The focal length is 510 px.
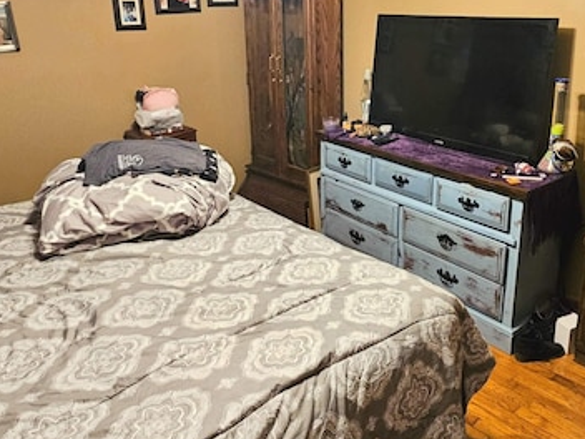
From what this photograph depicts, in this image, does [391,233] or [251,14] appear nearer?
[391,233]

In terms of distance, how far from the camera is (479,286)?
2.37m

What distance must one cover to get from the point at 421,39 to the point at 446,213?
3.18 feet

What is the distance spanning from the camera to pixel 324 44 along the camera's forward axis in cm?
317

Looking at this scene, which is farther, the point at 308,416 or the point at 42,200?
the point at 42,200

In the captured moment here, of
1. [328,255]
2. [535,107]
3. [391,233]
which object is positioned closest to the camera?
[328,255]

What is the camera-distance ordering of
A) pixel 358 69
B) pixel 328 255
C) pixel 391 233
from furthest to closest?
pixel 358 69 → pixel 391 233 → pixel 328 255

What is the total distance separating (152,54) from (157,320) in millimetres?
2382

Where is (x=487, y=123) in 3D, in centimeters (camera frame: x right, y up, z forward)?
(97, 47, 240)

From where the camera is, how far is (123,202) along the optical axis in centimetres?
196

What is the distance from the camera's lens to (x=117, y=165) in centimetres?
219

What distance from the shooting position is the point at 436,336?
1.43m

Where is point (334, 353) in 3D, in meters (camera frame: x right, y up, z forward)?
(0.11, -0.32, 1.30)

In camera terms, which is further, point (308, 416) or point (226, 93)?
point (226, 93)

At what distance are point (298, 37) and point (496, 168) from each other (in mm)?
1627

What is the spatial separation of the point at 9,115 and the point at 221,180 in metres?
1.57

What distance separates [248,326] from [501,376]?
135cm

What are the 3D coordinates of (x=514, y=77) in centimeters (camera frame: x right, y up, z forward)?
(104, 66, 223)

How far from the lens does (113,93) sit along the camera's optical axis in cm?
335

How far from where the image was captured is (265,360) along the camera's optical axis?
4.25ft

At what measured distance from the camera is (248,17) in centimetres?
352

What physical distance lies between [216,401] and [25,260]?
41.8 inches

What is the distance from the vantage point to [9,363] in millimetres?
1401
